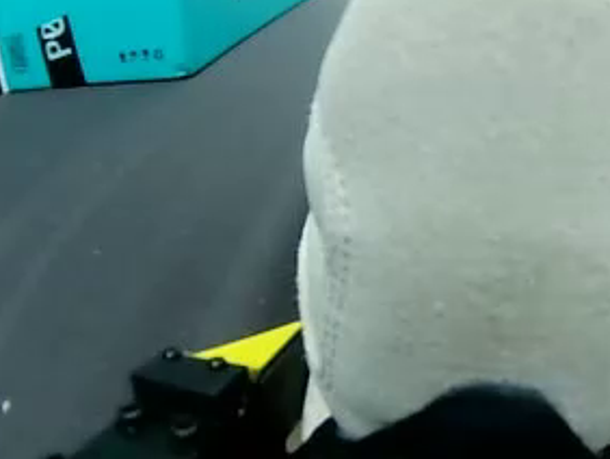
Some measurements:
Less than 18 centimeters between the lens and the point at column 180, row 72?
no
Less than 11 centimeters between the lens and the point at column 381, row 269?
yes
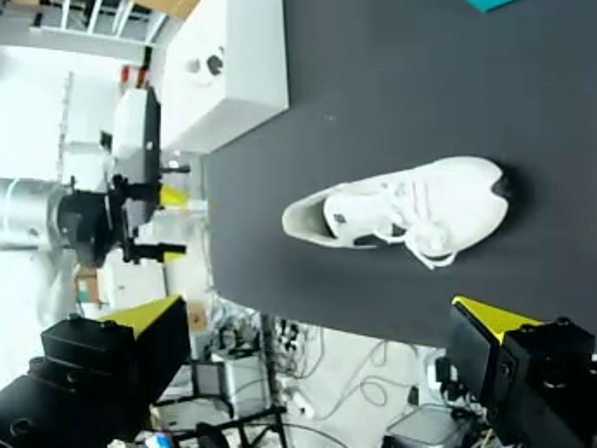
Less than 340 centimeters between the lens and the point at column 291, row 327?
yes
Less than 900 centimeters between the lens and the point at column 56, row 109?
yes
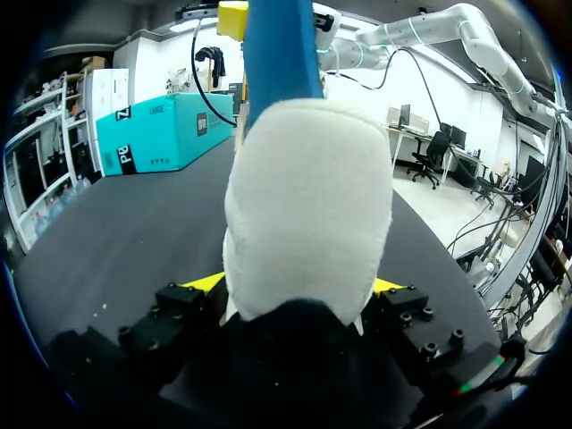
Less than 50 centimeters between the lens and the point at column 156, row 155?
yes
Less than 10 centimeters between the lens and the point at column 236, row 223?
yes
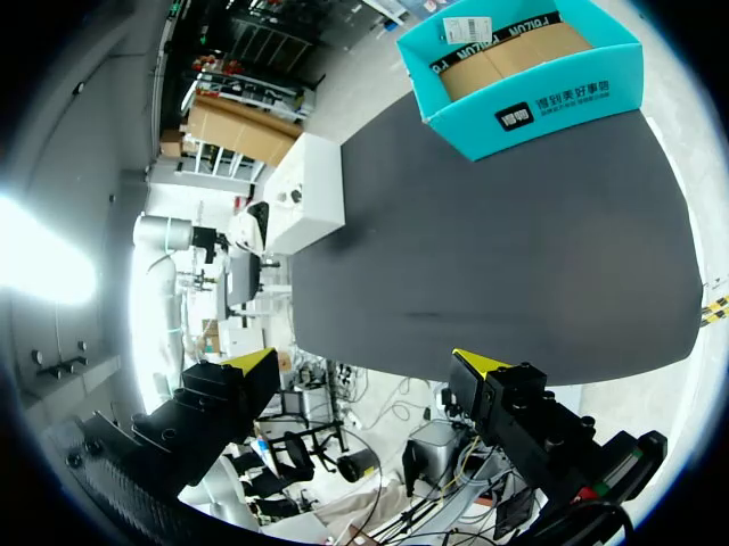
Less than 100 centimeters between the lens and the point at column 329, row 362?
no
Less than 390 centimeters between the lens and the point at column 273, row 276?
yes
